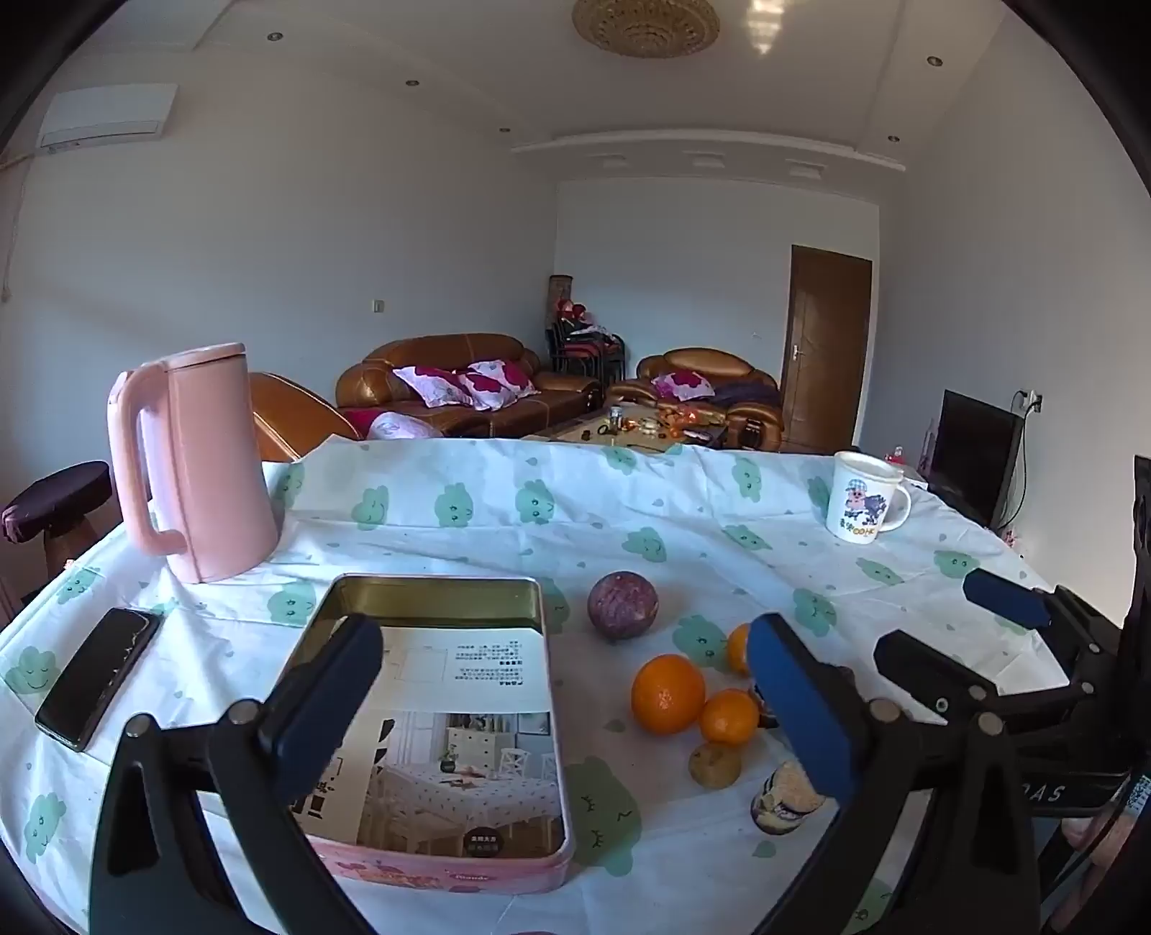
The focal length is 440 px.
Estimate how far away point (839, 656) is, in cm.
27.6
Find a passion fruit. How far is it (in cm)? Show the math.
Pixel: (623, 605)
Endpoints: (589, 616), (657, 594)
Size in pixels = sqrt((657 - 589)^2 + (616 - 594)^2) = 71 px
Real size ≈ 5.0 cm
Distance = focal length * real size / size in pixels = 440 * 5.0 / 71 = 31.0 cm
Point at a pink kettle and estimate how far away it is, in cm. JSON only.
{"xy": [195, 461], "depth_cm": 29.2}
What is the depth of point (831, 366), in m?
3.686
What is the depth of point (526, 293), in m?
4.238
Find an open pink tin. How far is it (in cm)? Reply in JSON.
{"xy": [432, 720], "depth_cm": 22.7}
